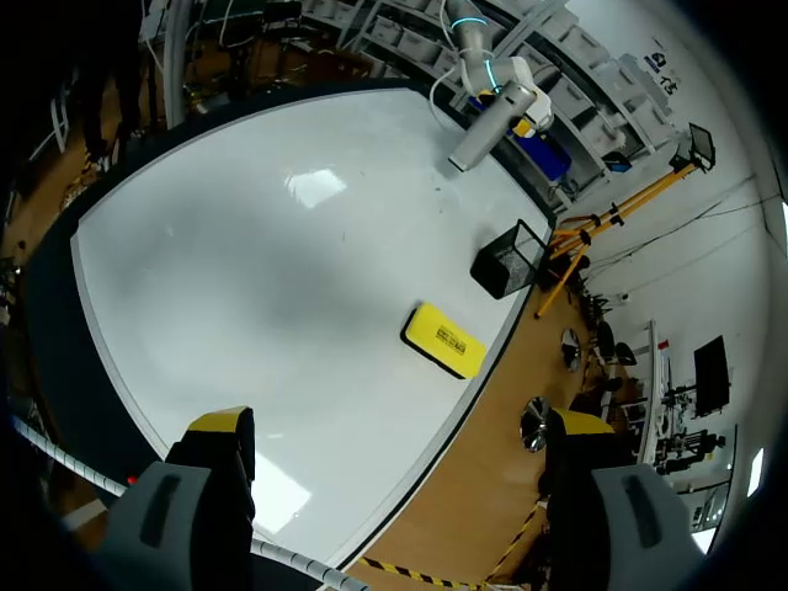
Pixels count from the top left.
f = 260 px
<question>Is the eraser at pixel x=446, y=341 too wide to fit between the fingers when they open to 10 centimetres?
(A) No
(B) Yes</question>
<answer>(A)</answer>
<question>Using the eraser at pixel x=446, y=341 as the anchor, say whether the whiteboard at pixel x=248, y=272 is right or left of it in the image.
(A) right
(B) left</question>
<answer>(B)</answer>
